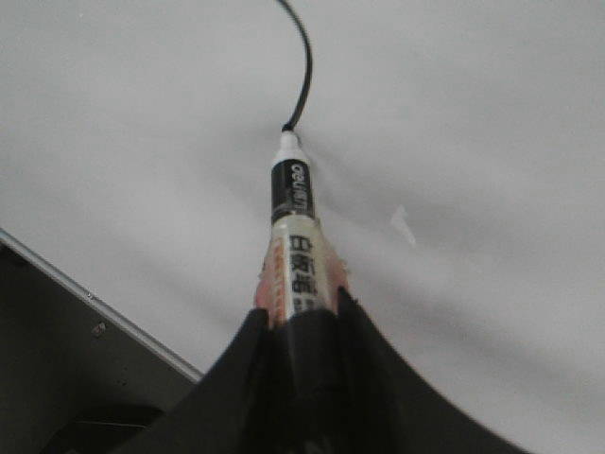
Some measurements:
need distance point (491,136) to point (234,187)
1. 120 millimetres 2. 62 millimetres
Answer: 1
Tell me the distance between point (307,206) and point (48,341).
1. 1117 millimetres 2. 280 millimetres 3. 140 millimetres 4. 559 millimetres
Answer: 1
Is point (234,187) nearer the camera than point (307,206) is?
1. Yes 2. No
Answer: 2
closer to camera: point (491,136) or point (296,140)?
1. point (296,140) 2. point (491,136)
Answer: 2
So how far is point (511,43) from point (296,140)?
1. 167 millimetres 2. 82 millimetres
Answer: 2
Give the range difference of point (48,341) relative to point (511,43).
1. 2634 millimetres 2. 1566 millimetres 3. 931 millimetres 4. 554 millimetres
Answer: 3
What's the camera's distance to point (231,55)?
1. 188 millimetres 2. 128 millimetres 3. 276 millimetres
Answer: 1
